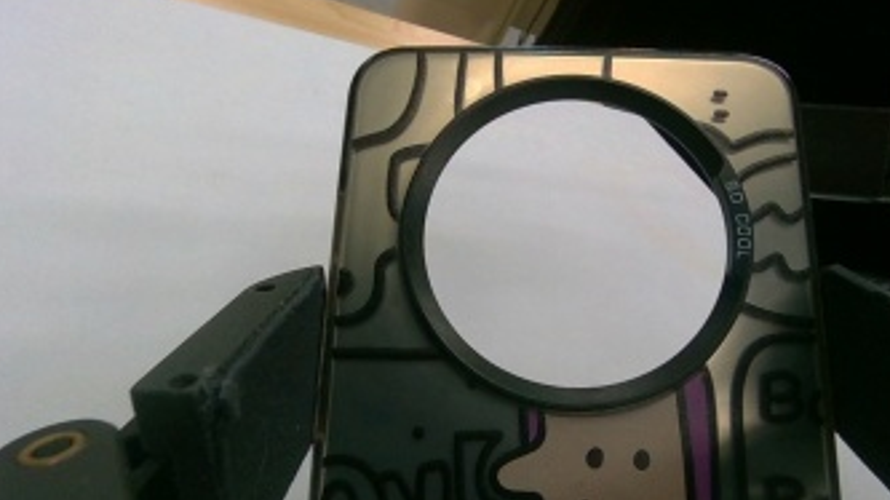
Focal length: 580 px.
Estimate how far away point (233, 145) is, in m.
0.23
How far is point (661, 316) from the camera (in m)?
0.31
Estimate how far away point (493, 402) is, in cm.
8.1
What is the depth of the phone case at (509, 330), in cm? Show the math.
Physical span ≈ 7.0 cm
Opposite edges: (324, 330), (816, 330)
Span in pixels = 816 − 324 = 492 px
Distance = focal length × physical span ÷ span in pixels = 580 × 7.0 ÷ 492 = 8.3 cm
